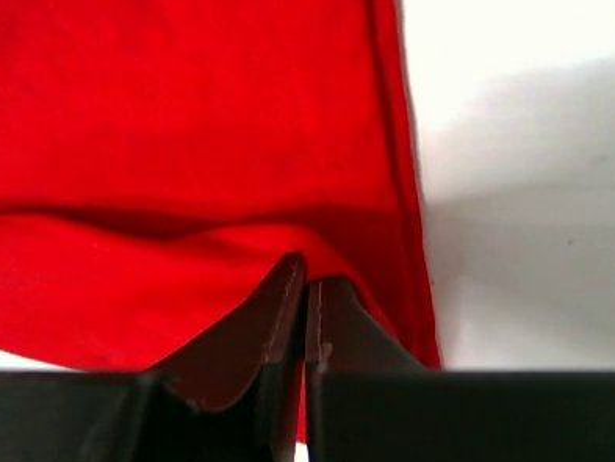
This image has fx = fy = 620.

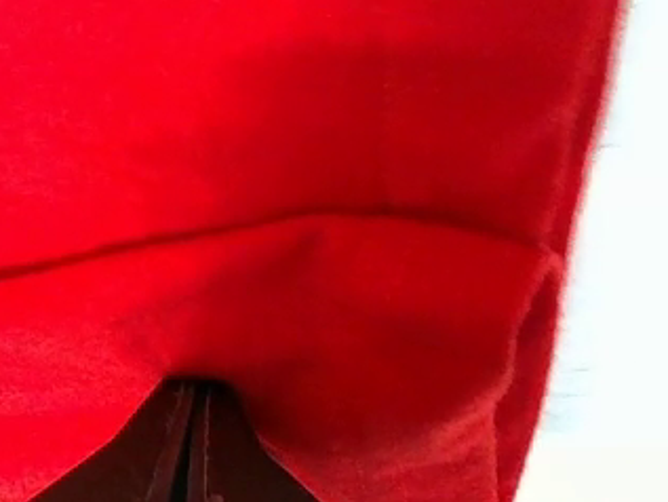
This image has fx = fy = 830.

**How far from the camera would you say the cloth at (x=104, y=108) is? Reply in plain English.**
Estimated at 0.107 m.

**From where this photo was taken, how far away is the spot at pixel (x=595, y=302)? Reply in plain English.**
The depth is 0.124 m.

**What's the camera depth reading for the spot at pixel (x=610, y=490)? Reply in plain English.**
About 0.158 m.

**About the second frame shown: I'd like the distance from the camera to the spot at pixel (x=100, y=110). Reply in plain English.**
0.107 m from the camera.

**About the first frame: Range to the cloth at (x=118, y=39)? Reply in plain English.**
It's about 0.156 m away.

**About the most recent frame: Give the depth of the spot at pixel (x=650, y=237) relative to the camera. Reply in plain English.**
The depth is 0.115 m.

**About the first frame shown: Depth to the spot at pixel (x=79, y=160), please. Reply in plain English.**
0.201 m from the camera.

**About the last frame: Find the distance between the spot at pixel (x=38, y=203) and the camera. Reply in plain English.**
0.115 m or so.

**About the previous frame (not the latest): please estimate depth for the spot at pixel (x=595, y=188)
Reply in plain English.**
That's 0.124 m.

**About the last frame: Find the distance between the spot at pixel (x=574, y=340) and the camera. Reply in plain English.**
Somewhere near 0.130 m.

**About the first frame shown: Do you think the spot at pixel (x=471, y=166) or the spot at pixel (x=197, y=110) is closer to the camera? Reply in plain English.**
The spot at pixel (x=471, y=166) is closer to the camera.

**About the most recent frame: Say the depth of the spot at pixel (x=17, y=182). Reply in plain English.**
Estimated at 0.112 m.

